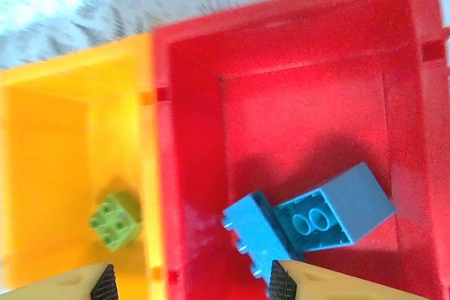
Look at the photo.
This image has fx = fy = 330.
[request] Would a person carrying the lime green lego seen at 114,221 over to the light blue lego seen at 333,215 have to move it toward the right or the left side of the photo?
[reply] right
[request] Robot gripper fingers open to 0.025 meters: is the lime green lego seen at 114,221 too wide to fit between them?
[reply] yes
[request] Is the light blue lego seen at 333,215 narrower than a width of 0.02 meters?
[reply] no
